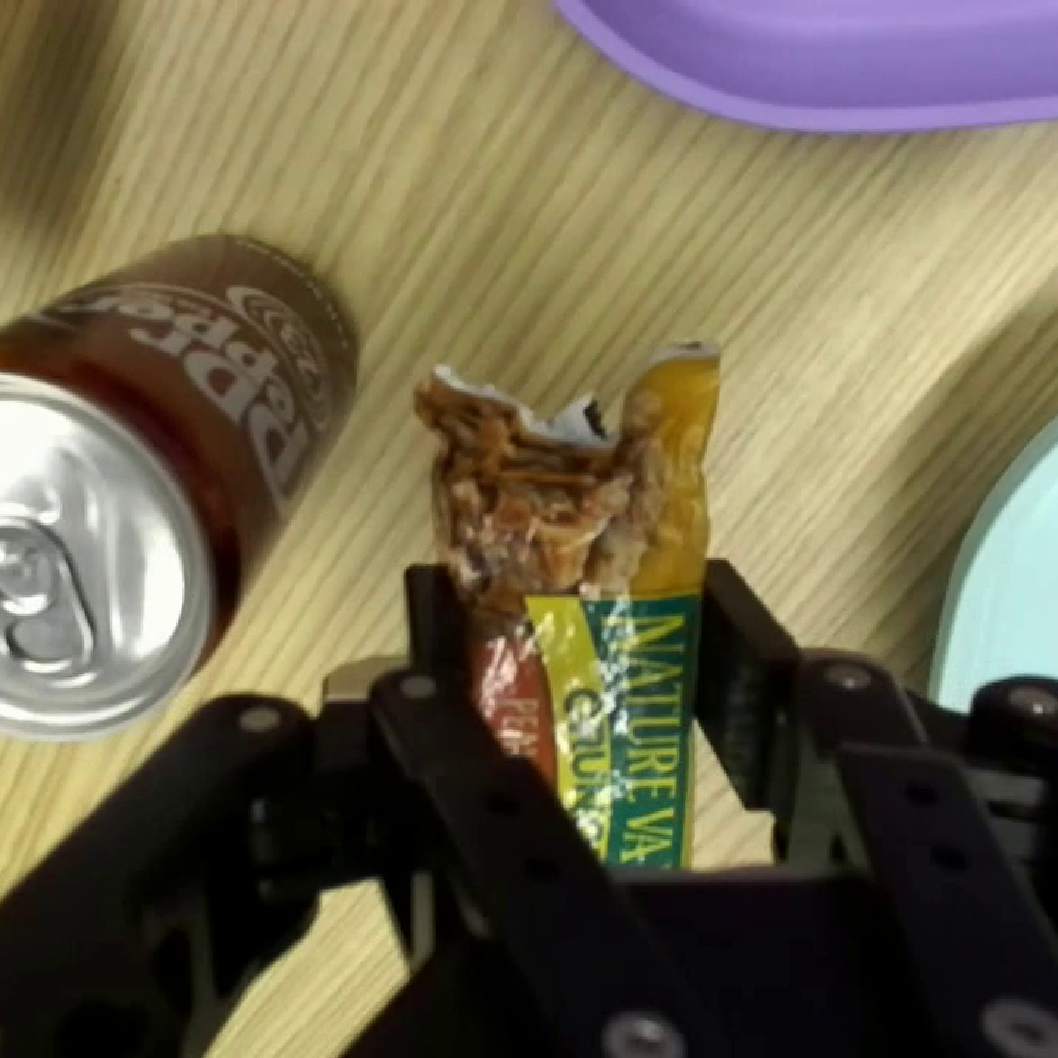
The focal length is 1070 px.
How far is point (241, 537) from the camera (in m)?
0.148
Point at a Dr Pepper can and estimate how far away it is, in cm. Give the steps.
Location: (75, 472)
Endpoints: (26, 316), (196, 668)
Apparent span = sqrt((196 - 26)^2 + (668 - 316)^2) = 391 px
Physical span: about 5.4 cm
Distance = focal length * physical span / apparent span = 1070 * 5.4 / 391 = 14.8 cm
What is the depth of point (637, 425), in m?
0.152
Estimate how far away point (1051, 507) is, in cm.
21.7
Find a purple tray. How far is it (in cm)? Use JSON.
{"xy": [786, 63], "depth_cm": 18.6}
